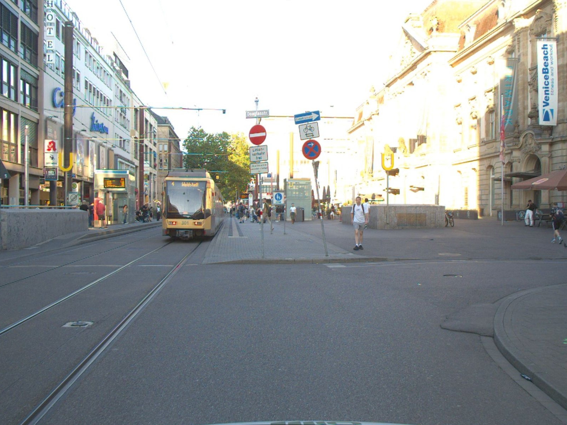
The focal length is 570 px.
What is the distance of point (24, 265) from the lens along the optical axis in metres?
16.1

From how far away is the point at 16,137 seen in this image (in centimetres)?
4148

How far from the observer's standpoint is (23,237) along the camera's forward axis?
22.3 m

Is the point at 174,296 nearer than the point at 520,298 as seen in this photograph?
No

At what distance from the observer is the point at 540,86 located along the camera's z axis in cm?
4194

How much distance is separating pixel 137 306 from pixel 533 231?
27272mm

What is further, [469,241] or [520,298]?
[469,241]

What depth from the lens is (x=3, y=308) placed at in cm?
900

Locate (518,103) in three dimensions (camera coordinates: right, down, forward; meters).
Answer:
(19.72, -8.72, 47.87)

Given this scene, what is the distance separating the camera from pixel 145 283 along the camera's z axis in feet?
39.8

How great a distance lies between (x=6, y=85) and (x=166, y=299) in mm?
35569

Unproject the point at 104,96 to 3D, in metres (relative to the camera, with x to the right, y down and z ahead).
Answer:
(-21.60, -13.40, 69.02)

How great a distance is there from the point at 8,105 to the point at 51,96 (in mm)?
10145

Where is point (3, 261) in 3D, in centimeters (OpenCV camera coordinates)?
(-812, 136, 1660)

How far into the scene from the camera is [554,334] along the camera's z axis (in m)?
6.76

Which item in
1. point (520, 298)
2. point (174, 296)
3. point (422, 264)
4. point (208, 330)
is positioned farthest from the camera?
point (422, 264)

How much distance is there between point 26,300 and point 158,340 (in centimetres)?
426

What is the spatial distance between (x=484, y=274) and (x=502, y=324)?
6634mm

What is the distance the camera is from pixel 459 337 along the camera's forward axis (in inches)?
271

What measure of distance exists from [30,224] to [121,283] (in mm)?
12980

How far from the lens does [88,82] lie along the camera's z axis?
203ft

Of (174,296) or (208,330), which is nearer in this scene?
(208,330)

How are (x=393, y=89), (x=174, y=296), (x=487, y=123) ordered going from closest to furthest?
1. (x=174, y=296)
2. (x=487, y=123)
3. (x=393, y=89)
